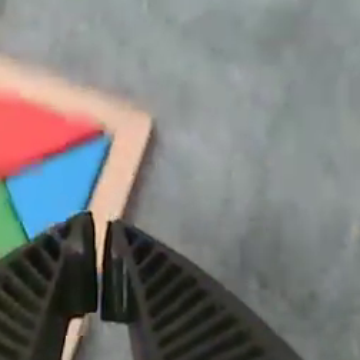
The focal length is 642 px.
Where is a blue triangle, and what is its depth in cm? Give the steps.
Location: (56, 187)
Edges: (15, 210), (101, 163)
Apparent size = √((101 − 15)² + (210 − 163)²) = 98 px
Real size ≈ 2.9 cm
Distance from the camera = focal length × real size / apparent size = 642 × 2.9 / 98 = 19.0 cm
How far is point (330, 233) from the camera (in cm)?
19.9
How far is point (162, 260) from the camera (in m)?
0.116
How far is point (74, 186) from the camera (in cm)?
19.0
